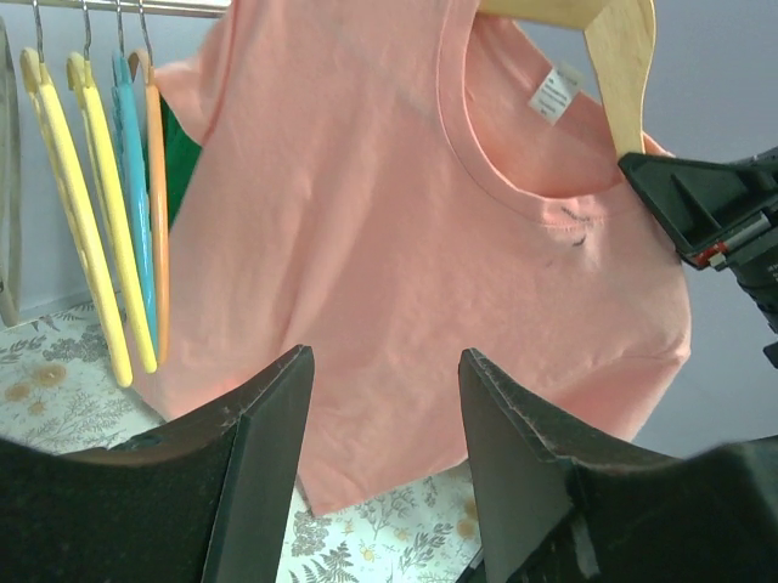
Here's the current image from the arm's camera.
The sleeve at pixel (616, 395) lies to the gripper's right.
From the end effector fingertips to the t-shirt at pixel (387, 215) it is 266 mm.
